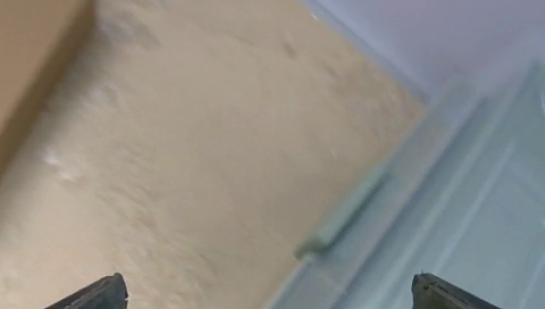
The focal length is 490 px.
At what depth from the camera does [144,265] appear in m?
0.427

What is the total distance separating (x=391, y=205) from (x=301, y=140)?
240 millimetres

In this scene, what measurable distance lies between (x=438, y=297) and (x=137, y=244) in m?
0.352

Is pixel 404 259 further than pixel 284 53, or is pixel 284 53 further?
pixel 284 53

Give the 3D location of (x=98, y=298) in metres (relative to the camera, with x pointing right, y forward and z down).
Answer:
(-0.043, 0.120, 0.035)

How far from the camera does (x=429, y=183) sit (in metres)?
0.303

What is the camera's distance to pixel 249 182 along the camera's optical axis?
49.3 cm

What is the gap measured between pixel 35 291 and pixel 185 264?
123 mm

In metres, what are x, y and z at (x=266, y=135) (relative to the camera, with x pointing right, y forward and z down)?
(-0.006, 0.522, -0.019)

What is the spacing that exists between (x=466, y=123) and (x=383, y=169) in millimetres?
76

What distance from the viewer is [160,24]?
538 millimetres

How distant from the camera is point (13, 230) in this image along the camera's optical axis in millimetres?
405

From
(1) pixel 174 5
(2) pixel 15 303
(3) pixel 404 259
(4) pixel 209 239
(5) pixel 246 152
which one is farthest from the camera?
(1) pixel 174 5

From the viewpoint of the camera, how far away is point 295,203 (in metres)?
0.499

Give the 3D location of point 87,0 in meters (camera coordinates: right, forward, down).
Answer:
(-0.168, 0.456, -0.139)

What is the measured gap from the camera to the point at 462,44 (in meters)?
0.573

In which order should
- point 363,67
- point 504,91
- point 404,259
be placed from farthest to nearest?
point 363,67, point 504,91, point 404,259

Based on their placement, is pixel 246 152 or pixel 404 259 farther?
pixel 246 152

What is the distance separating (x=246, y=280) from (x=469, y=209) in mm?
226

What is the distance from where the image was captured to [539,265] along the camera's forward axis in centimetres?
29.6

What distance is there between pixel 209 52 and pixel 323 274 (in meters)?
0.304

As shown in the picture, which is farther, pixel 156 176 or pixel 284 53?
pixel 284 53

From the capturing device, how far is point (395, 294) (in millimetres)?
259
